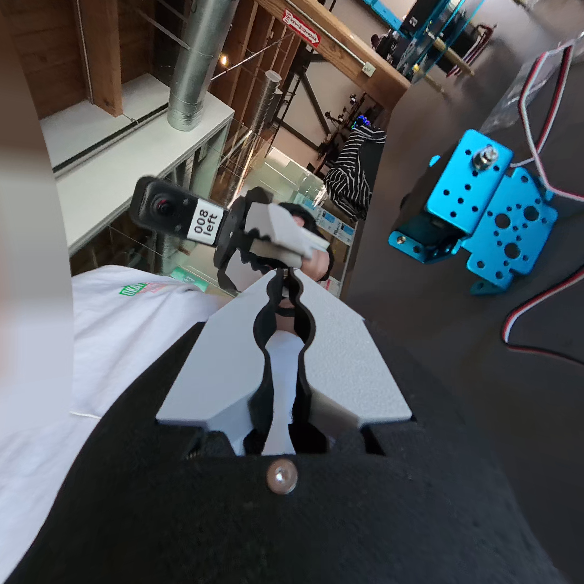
Relative to the camera, is the spot at pixel (292, 359) nearer than the spot at pixel (468, 94)? Answer: yes
Depth estimate for the spot at pixel (112, 266), please. No need to be exact. Answer: 32 cm
Camera-wise, the spot at pixel (381, 368) or the spot at pixel (495, 232), which is closer? Answer: the spot at pixel (381, 368)
Which is the more faraway one, the spot at pixel (423, 369) or the spot at pixel (46, 11)? Answer: the spot at pixel (46, 11)
Give an estimate of the distance between the spot at pixel (292, 359) and the spot at pixel (46, 11). No need to be exact. Answer: 338 cm
